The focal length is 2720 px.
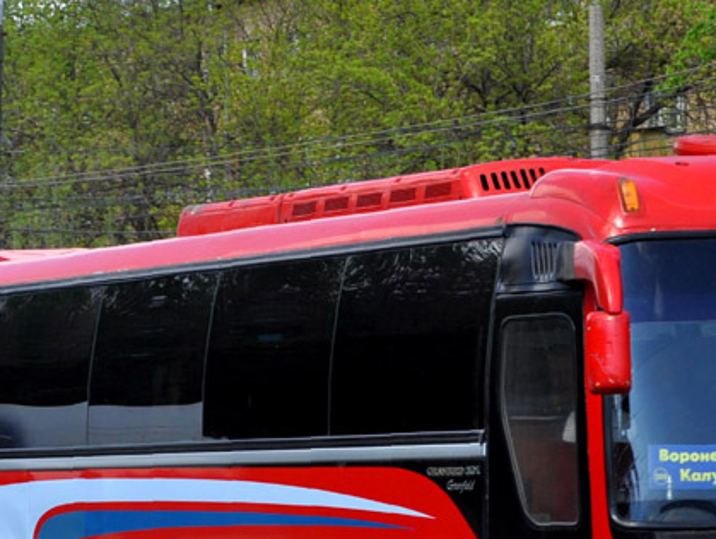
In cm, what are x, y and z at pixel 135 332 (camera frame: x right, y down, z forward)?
(-126, 36, 1550)

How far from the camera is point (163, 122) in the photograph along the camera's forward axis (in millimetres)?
53153

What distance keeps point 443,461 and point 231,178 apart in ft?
122

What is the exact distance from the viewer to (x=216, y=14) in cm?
5312

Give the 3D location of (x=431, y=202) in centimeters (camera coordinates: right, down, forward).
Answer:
(36, -33, 1354)

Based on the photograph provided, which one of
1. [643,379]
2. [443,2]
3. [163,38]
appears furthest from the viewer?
[163,38]

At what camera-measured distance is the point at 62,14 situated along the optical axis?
55.2 metres

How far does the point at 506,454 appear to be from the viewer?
40.2 feet

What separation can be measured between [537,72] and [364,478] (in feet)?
107

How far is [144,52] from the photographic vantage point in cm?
5324

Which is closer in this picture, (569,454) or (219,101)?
(569,454)

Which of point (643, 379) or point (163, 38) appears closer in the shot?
point (643, 379)

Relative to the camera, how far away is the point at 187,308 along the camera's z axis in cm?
1510

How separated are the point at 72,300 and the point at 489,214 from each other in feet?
13.6

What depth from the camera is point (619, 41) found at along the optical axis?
151 feet

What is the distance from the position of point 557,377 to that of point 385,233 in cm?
188

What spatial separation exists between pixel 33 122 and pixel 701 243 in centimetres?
4474

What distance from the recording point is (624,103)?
155ft

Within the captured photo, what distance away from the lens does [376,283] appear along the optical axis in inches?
533

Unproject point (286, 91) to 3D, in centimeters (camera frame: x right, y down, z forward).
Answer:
(-125, -310, 4774)

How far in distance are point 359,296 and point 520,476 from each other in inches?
70.9

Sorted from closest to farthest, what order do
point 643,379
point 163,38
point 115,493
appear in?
point 643,379 < point 115,493 < point 163,38

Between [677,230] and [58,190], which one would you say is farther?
[58,190]
